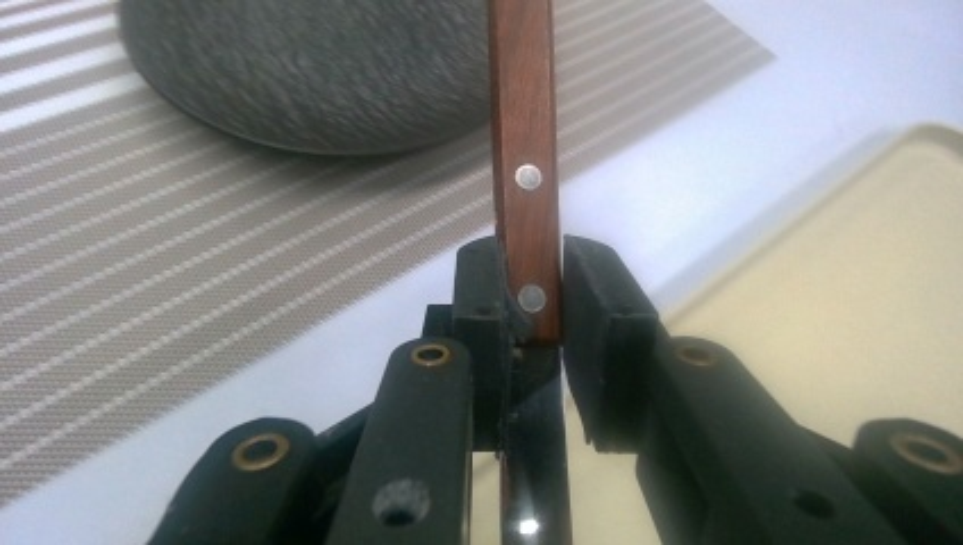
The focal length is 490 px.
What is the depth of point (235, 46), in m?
0.240
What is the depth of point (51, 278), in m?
0.186
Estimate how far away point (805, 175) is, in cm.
27.0
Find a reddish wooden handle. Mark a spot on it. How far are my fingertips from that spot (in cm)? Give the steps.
Where the fingertips would meet: at (523, 305), depth ≈ 11.4 cm
Reddish wooden handle: at (523, 107), depth ≈ 10.6 cm
Forward = object depth - fingertip depth = 10.6 - 11.4 = -0.8 cm
Right of the fingertips ≈ -0.1 cm
Down from the fingertips ≈ -4.3 cm
Distance = sqrt(forward^2 + right^2 + down^2) = sqrt((-0.8)^2 + (-0.1)^2 + (-4.3)^2) = 4.4 cm
